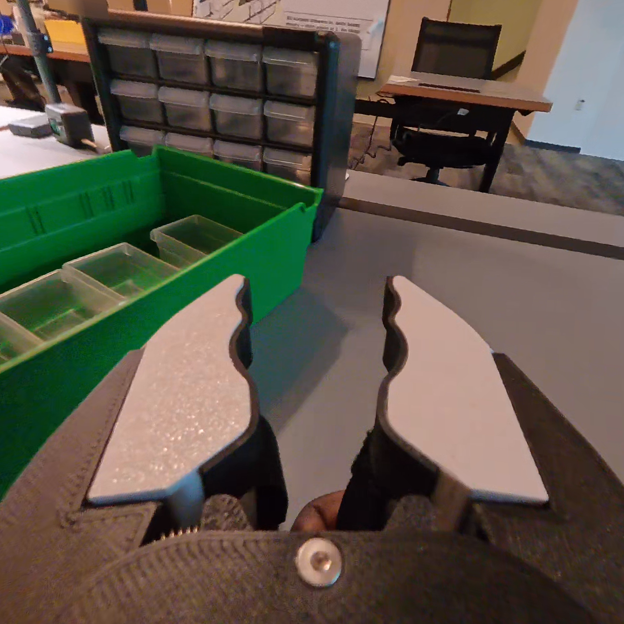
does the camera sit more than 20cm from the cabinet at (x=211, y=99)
yes
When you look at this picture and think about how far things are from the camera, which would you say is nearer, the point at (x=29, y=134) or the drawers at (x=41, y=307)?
the drawers at (x=41, y=307)
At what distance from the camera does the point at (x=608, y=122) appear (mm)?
3720mm
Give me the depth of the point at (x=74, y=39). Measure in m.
2.191m
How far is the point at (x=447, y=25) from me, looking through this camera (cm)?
205.3cm
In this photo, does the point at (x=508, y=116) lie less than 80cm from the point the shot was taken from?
no
